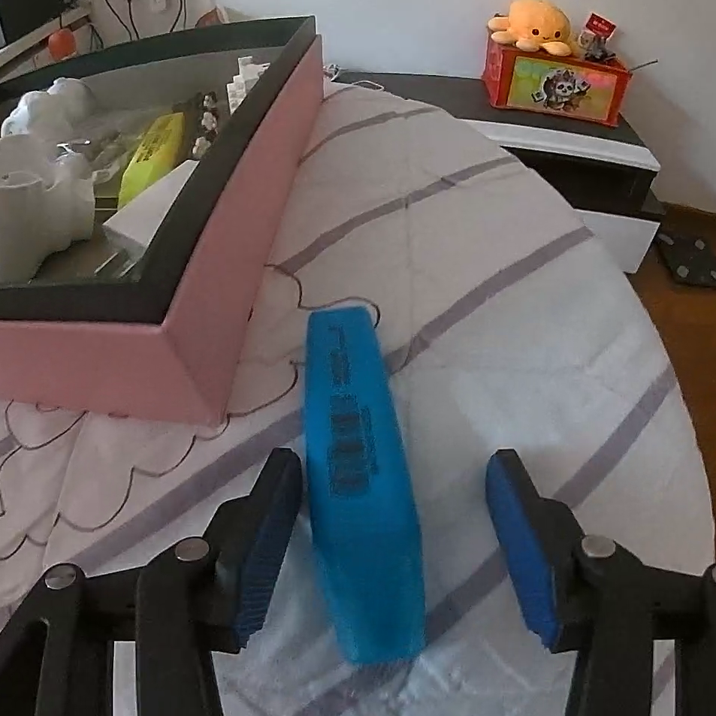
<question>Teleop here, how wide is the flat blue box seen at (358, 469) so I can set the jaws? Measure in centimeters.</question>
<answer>2.5</answer>
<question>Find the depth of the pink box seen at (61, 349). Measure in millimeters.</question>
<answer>102</answer>
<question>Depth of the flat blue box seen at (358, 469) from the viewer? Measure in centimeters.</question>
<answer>10.5</answer>
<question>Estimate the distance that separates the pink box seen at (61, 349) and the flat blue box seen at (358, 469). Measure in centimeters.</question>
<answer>8.6</answer>
